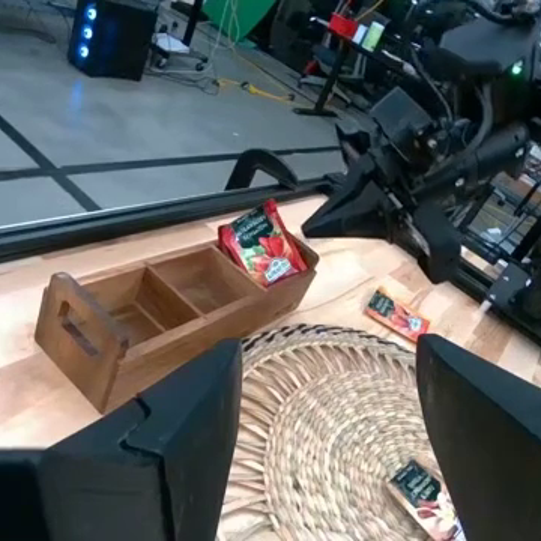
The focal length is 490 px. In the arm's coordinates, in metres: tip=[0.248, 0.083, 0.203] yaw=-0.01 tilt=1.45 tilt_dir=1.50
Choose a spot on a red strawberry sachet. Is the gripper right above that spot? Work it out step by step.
Red strawberry sachet: at (257, 242)
Going straight down, the gripper lands: below the picture
Error right in the picture ≈ 0.018 m
Error up in the picture ≈ 0.332 m
Picture right, in the arm's axes = (cos(yaw), sin(yaw)) = (cos(-0.01), sin(-0.01)) = (1.000, -0.010)
Picture up, in the arm's axes = (-sin(yaw), cos(yaw)) = (0.010, 1.000)
Move = error right × picture right + error up × picture up = 0.018 × (1.000, -0.010) + 0.332 × (0.010, 1.000) = (0.021, 0.332) m
Target = tip + move = (0.248, 0.083) + (0.021, 0.332) = (0.269, 0.415) m
Distance to move = √(0.021² + 0.332²) = 0.333 m
Lined up (within 0.02 m)? 0.333 ≥ 0.02, so no
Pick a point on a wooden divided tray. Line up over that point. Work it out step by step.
Wooden divided tray: at (140, 307)
Going straight down, the gripper lands: below the picture
Error right in the picture ≈ -0.055 m
Error up in the picture ≈ 0.247 m
Picture right, in the arm's axes = (cos(yaw), sin(yaw)) = (cos(-0.01), sin(-0.01)) = (1.000, -0.010)
Picture up, in the arm's axes = (-sin(yaw), cos(yaw)) = (0.010, 1.000)
Move = error right × picture right + error up × picture up = -0.055 × (1.000, -0.010) + 0.247 × (0.010, 1.000) = (-0.053, 0.248) m
Target = tip + move = (0.248, 0.083) + (-0.053, 0.248) = (0.195, 0.331) m
Distance to move = √((-0.053)² + 0.248²) = 0.254 m
Lined up before moving (within 0.02 m)? 0.254 ≥ 0.02, so no
